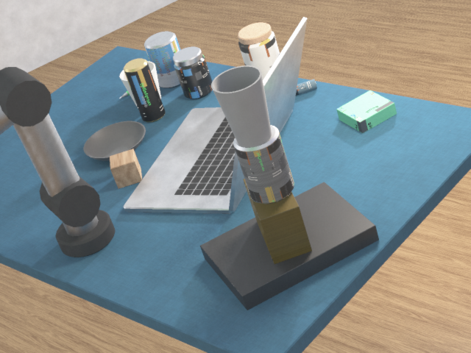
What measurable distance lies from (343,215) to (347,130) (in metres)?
0.316

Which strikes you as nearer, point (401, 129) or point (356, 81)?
point (401, 129)

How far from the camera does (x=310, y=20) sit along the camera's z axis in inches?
178.25

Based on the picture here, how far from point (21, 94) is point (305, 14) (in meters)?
2.981

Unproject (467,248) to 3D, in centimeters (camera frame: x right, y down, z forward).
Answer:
(67.0, 20.7, 303.1)

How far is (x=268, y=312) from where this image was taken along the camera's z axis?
65.13 inches

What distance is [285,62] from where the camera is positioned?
1.935 meters

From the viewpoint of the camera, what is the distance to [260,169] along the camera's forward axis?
1637 millimetres

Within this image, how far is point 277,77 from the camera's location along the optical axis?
190.9cm

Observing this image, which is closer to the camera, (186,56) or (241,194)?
(241,194)

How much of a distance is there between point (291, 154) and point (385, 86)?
1.962m

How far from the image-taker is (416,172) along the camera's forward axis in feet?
6.083

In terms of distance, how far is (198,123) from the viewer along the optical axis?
7.163 feet

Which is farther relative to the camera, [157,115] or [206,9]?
[206,9]

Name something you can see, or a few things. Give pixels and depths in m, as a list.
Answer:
- box [282,228]: 1.665 m
- can [266,170]: 1.638 m

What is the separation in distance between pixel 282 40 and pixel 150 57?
7.084 ft

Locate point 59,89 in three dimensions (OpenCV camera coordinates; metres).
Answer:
(-0.422, -0.210, 2.529)

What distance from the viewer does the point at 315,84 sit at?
218.0cm
